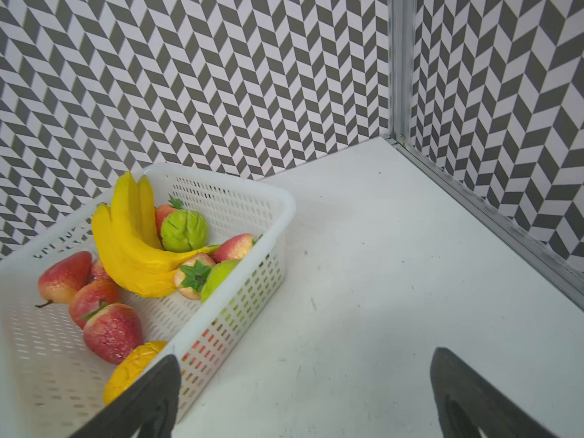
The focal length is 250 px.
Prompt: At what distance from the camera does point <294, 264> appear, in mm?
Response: Depth: 328mm.

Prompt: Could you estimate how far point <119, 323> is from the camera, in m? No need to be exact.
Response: Approximately 0.28m.

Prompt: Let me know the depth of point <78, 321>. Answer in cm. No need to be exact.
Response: Estimated at 30cm.

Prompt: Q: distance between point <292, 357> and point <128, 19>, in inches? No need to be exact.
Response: It's about 19in.

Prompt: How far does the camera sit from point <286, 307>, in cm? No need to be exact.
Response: The depth is 28cm.

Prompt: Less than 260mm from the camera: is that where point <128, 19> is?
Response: no

